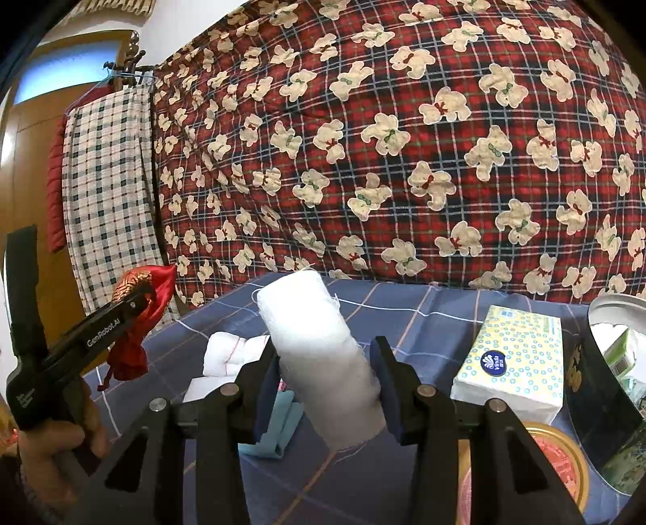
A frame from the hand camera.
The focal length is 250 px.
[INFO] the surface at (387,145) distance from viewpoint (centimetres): 32.7
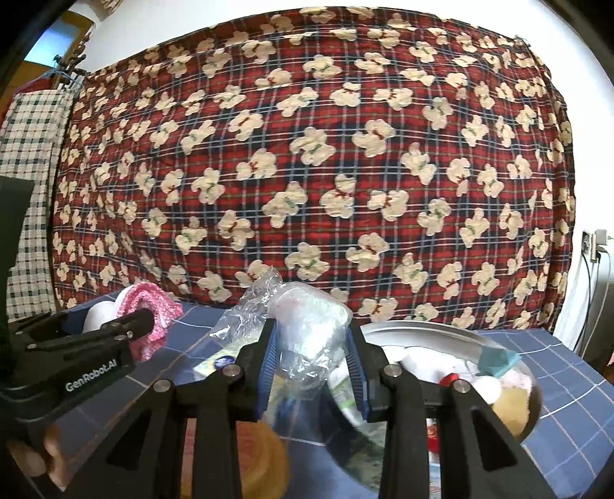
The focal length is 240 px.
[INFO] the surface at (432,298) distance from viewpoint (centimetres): 43.5
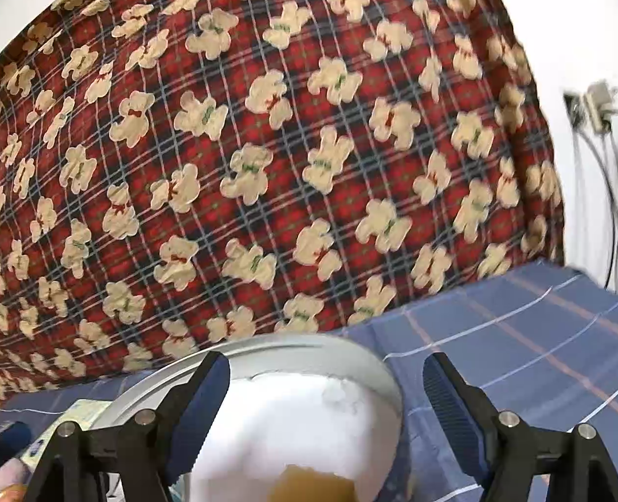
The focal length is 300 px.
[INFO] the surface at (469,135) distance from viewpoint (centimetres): 38.1
